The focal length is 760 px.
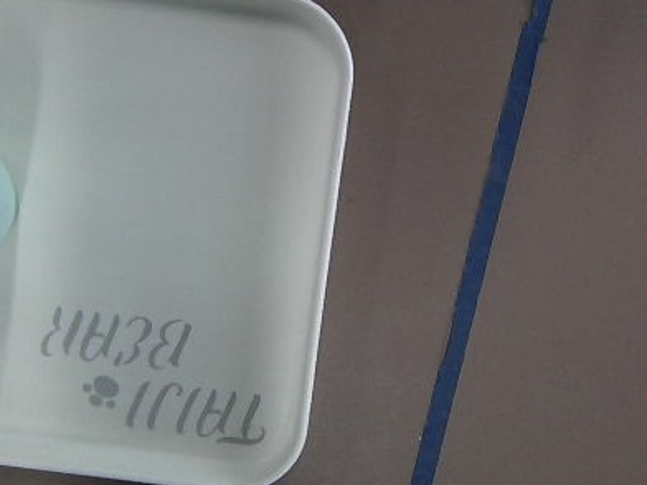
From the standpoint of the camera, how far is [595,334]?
0.345 meters

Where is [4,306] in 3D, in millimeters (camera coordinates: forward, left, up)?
(360, 143, -28)

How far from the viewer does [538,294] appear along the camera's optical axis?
0.344 meters

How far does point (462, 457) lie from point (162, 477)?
139mm

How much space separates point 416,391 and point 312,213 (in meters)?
0.096

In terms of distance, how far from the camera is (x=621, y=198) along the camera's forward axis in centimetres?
33.4

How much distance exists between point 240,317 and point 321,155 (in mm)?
82

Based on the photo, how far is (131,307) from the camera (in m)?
0.356

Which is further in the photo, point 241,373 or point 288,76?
point 241,373

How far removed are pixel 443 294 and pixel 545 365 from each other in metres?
0.059

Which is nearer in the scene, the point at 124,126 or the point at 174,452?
the point at 124,126

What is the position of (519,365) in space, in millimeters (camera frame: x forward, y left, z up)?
(350, -91, -57)

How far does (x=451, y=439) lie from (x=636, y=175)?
14.9 cm

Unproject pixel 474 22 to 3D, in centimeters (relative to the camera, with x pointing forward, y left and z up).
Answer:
(32.5, -6.6, 9.6)

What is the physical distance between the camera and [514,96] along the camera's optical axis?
1.081 feet

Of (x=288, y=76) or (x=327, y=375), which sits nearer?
(x=288, y=76)

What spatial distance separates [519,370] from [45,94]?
0.245 meters

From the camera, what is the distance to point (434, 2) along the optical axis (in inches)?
12.80

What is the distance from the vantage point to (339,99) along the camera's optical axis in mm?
332

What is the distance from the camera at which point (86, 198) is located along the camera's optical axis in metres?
0.349

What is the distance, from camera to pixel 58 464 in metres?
0.366
